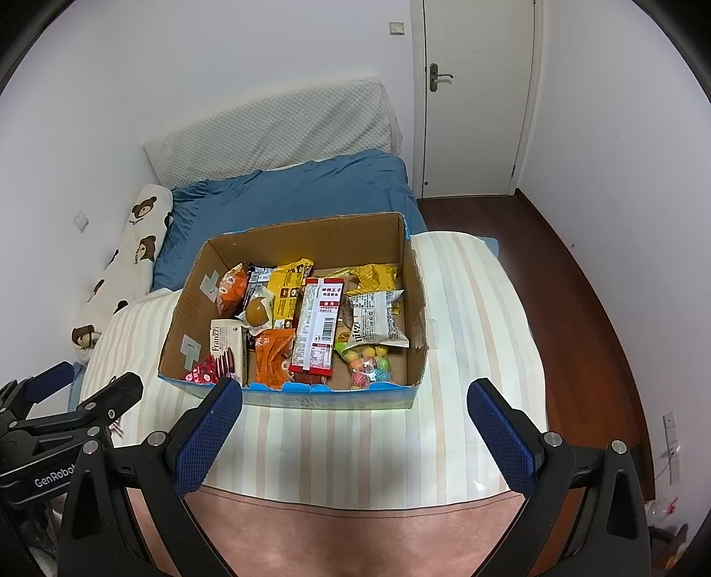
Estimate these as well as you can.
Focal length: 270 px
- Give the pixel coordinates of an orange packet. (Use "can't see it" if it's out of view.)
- 273,355
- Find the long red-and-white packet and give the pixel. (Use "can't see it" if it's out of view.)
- 317,326
